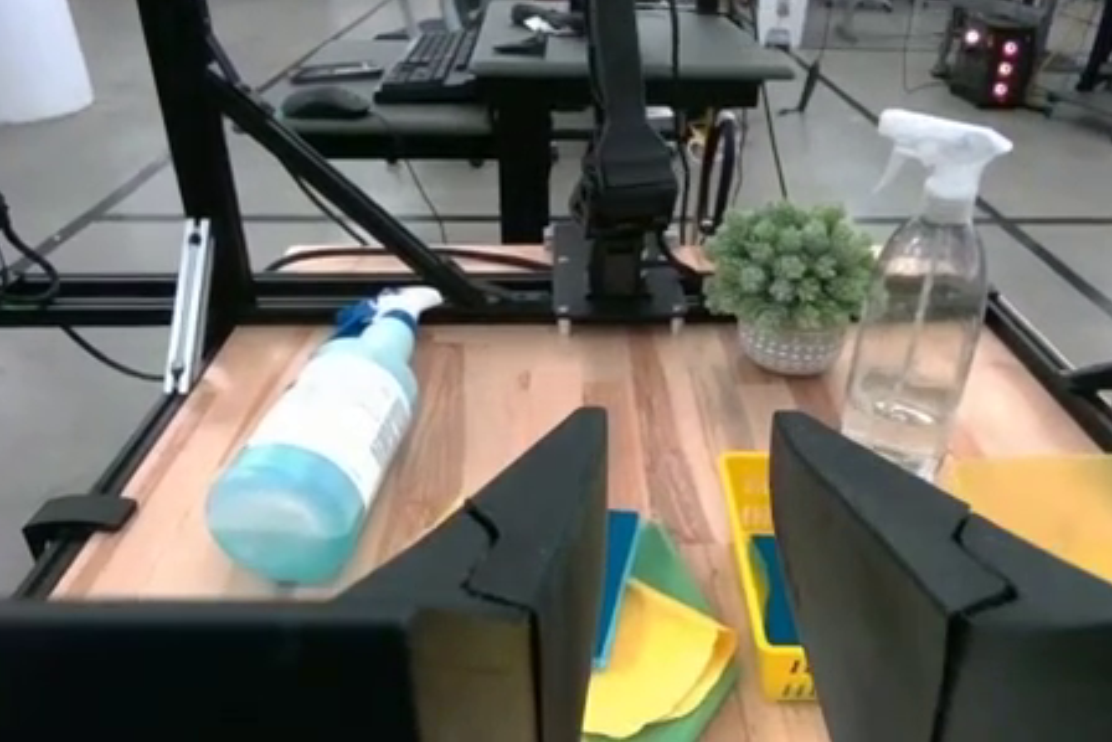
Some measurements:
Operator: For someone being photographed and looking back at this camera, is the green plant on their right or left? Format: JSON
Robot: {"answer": "left"}
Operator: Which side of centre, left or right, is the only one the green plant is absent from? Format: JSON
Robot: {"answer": "left"}
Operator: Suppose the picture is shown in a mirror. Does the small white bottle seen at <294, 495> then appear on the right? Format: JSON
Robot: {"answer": "yes"}
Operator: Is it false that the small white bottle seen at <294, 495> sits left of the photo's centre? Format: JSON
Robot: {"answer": "no"}
